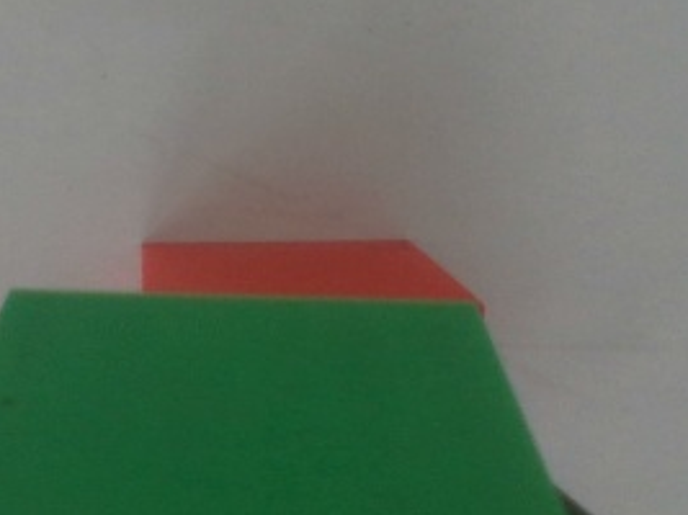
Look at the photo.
**Question:** I'd like the distance from the camera to the spot at pixel column 650, row 63. Report lengths in cm.
**Answer:** 21.6

**Question:** Work out how far the spot at pixel column 318, row 47 is from the camera's viewpoint. Report lengths in cm.
**Answer:** 20.7

**Question:** Tell me the distance from the viewpoint to the spot at pixel column 555, row 55. Report lengths in cm.
**Answer:** 21.3

**Question:** Who's closer to the camera, the spot at pixel column 251, row 480 or the spot at pixel column 583, row 261?
**Answer:** spot at pixel column 251, row 480

**Question:** distance the spot at pixel column 650, row 63 and the spot at pixel column 351, row 498
Report lengths in cm.
**Answer:** 14.3

**Question:** Could you estimate how far the spot at pixel column 336, row 181 is from the camera, in cm?
**Answer:** 21.1

**Question:** What is the distance between the camera and the spot at pixel column 351, row 498, in cm?
**Answer:** 9.5

